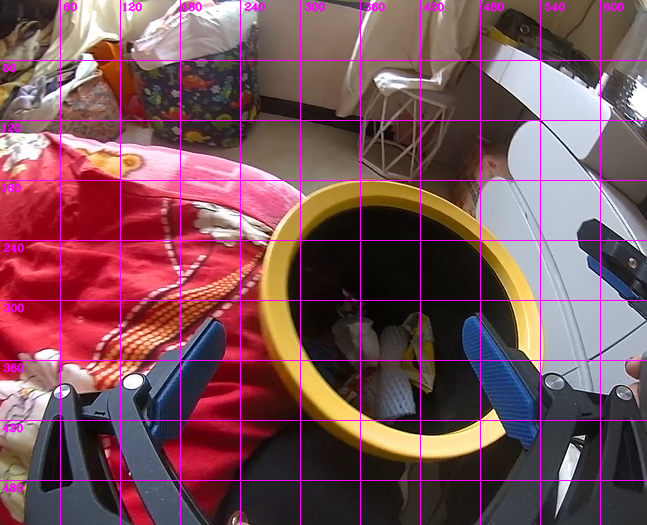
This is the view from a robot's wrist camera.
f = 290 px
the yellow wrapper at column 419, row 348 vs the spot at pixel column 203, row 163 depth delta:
0.064 m
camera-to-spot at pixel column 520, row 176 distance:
0.590 m
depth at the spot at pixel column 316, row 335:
0.407 m
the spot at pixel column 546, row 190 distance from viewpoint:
0.490 m
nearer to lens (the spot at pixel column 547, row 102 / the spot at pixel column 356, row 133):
the spot at pixel column 547, row 102
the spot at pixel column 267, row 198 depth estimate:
0.314 m
